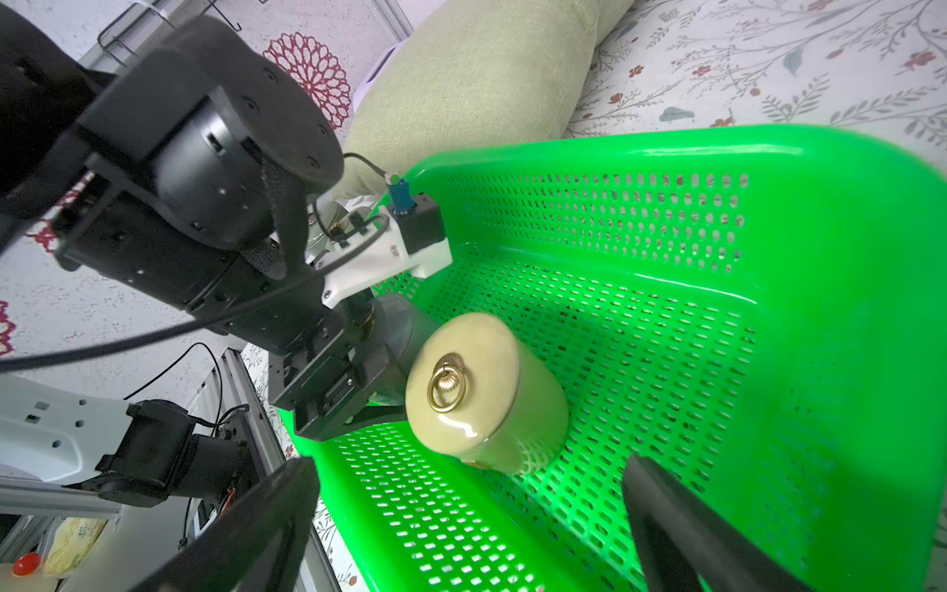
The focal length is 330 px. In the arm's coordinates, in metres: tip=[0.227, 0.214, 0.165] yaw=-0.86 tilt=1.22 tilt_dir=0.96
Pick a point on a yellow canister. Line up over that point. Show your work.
Yellow canister: at (485, 399)
Going straight down, the gripper lands at: (614, 531)
Gap right in the picture ≈ -0.028 m
Gap up in the picture ≈ 0.047 m
Picture right, in the arm's axes = (cos(yaw), sin(yaw)) = (cos(-0.86), sin(-0.86)) = (0.652, -0.758)
Picture up, in the arm's axes = (-sin(yaw), cos(yaw)) = (0.758, 0.652)
Move = gap right × picture right + gap up × picture up = -0.028 × (0.652, -0.758) + 0.047 × (0.758, 0.652) = (0.017, 0.052) m
New position = tip + move = (0.227, 0.214) + (0.017, 0.052) = (0.244, 0.266) m
Distance to move = √(0.017² + 0.052²) = 0.055 m
Lined up before moving (within 0.02 m)? 0.055 ≥ 0.02, so no
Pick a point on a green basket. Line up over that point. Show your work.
Green basket: at (715, 274)
Going straight down, the gripper lands at: (614, 531)
Gap right in the picture ≈ 0.101 m
Gap up in the picture ≈ 0.125 m
Picture right, in the arm's axes = (cos(yaw), sin(yaw)) = (cos(-0.86), sin(-0.86)) = (0.652, -0.758)
Picture up, in the arm's axes = (-sin(yaw), cos(yaw)) = (0.758, 0.652)
Move = gap right × picture right + gap up × picture up = 0.101 × (0.652, -0.758) + 0.125 × (0.758, 0.652) = (0.161, 0.005) m
New position = tip + move = (0.227, 0.214) + (0.161, 0.005) = (0.388, 0.219) m
Distance to move = √(0.161² + 0.005²) = 0.161 m
Lined up before moving (within 0.02 m)? 0.161 ≥ 0.02, so no
